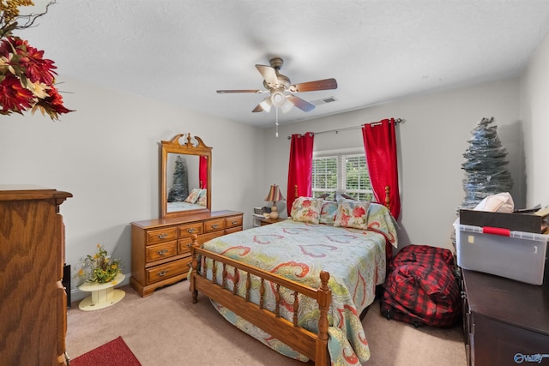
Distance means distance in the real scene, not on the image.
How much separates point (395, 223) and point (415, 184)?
606 mm

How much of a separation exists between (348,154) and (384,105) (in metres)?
0.89

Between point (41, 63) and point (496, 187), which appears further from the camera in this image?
point (496, 187)

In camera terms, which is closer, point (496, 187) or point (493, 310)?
point (493, 310)

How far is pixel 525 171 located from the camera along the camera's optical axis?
7.61 feet

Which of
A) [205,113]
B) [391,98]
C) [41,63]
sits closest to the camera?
[41,63]

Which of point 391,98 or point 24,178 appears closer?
point 24,178

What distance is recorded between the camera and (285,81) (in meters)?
2.07

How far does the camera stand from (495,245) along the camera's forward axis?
1457 millimetres

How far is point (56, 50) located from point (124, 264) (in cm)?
246

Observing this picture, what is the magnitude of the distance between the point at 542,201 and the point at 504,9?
150cm

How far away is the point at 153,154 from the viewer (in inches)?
127

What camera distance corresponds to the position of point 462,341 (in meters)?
1.91

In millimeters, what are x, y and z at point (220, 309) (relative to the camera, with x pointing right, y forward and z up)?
(-531, 2221, -1257)

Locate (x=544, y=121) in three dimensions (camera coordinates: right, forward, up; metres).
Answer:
(2.18, 1.81, 0.50)

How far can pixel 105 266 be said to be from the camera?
8.63 ft

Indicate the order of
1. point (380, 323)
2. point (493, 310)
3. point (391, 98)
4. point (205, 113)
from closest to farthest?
1. point (493, 310)
2. point (380, 323)
3. point (391, 98)
4. point (205, 113)

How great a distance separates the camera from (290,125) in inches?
175

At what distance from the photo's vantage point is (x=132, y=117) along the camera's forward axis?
2.99 meters

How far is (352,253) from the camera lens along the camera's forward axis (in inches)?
83.4

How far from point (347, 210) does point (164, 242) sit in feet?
8.10

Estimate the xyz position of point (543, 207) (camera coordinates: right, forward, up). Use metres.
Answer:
(2.09, 1.74, -0.19)

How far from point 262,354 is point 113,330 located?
141 cm
